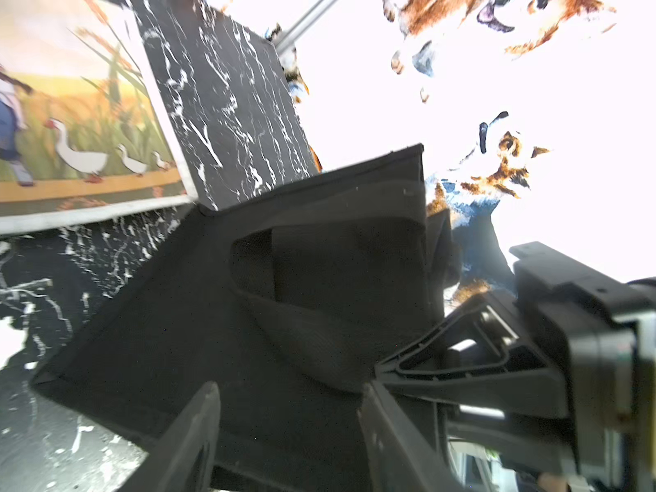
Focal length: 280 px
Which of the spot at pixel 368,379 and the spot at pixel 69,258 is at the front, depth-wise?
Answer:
spot at pixel 368,379
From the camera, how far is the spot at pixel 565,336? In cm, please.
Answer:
11.3
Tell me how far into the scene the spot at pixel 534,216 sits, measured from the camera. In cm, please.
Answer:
60.4
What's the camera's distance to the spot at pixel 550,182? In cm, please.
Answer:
58.1
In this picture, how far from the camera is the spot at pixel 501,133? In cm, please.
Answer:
59.8
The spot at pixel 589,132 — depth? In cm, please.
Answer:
54.4
